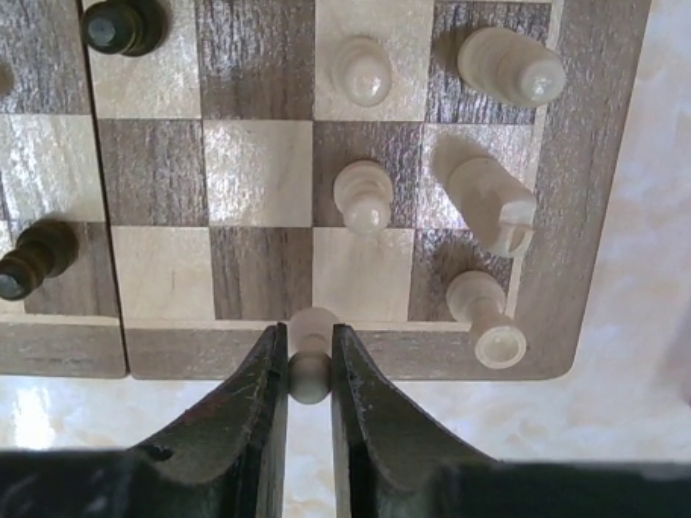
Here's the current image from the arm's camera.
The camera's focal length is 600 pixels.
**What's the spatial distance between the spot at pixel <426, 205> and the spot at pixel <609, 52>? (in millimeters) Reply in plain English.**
Taking depth into account, the spot at pixel <426, 205> and the spot at pixel <609, 52> are 62 mm apart.

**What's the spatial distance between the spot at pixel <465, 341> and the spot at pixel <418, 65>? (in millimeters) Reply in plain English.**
Taking depth into account, the spot at pixel <465, 341> and the spot at pixel <418, 65> are 86 mm apart.

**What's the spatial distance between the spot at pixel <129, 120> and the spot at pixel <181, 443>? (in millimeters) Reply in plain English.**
Taking depth into account, the spot at pixel <129, 120> and the spot at pixel <181, 443> are 108 mm apart.

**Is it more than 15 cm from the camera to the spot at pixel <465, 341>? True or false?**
True.

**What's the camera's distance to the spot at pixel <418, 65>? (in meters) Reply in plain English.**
The camera is separated from the spot at pixel <418, 65> by 0.155 m.

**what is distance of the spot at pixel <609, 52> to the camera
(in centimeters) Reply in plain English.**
Seen from the camera, the spot at pixel <609, 52> lies at a depth of 15.6 cm.

